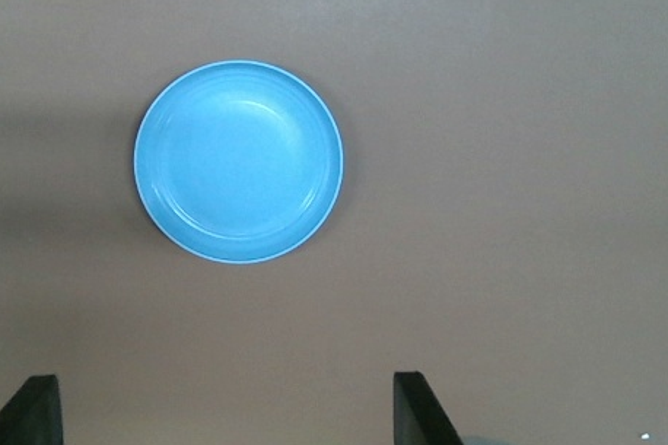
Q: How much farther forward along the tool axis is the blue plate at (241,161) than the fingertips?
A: about 0.39 m
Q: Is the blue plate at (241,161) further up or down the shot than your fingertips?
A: up
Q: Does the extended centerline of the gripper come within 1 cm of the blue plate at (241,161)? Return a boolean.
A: false
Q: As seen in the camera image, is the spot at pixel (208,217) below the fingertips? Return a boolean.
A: false
